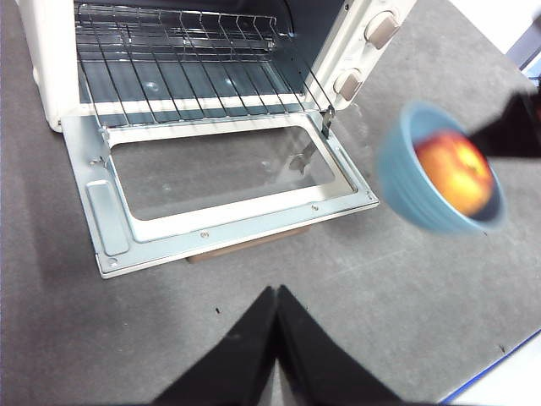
I want to know the distance between the gripper fingertips and the bowl.
24.0 cm
